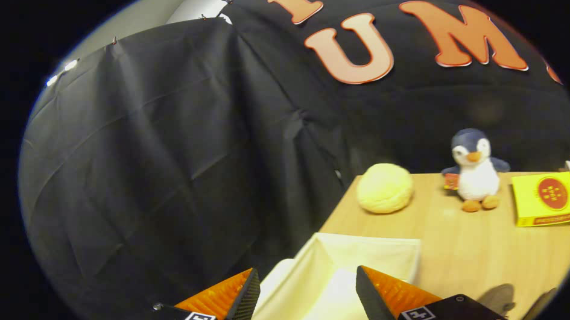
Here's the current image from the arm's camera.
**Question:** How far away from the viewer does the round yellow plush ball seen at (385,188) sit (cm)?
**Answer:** About 47.8 centimetres.

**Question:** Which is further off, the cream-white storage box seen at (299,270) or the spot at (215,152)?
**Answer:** the spot at (215,152)

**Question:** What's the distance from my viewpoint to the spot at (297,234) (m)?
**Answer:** It's about 0.936 metres away.

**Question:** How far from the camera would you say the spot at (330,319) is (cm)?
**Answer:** It's roughly 26.0 centimetres from the lens.

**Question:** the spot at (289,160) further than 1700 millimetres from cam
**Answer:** no

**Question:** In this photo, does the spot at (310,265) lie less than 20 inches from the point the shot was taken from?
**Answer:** yes

